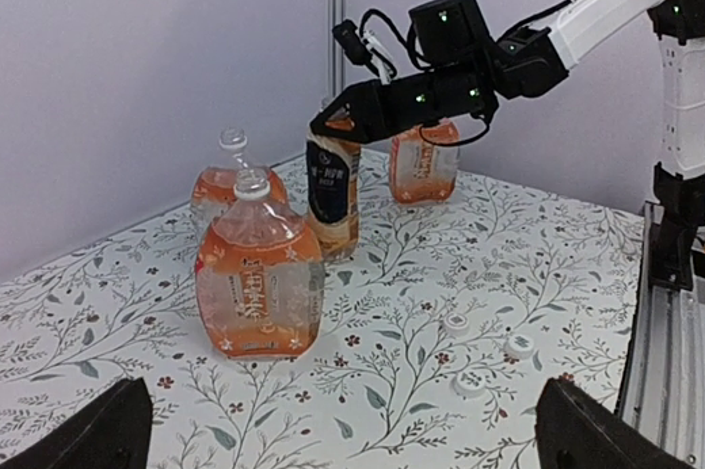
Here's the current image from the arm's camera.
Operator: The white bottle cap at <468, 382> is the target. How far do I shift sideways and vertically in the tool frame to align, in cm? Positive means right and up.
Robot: 11.6, -25.3
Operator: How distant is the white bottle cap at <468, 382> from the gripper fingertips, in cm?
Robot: 34.7
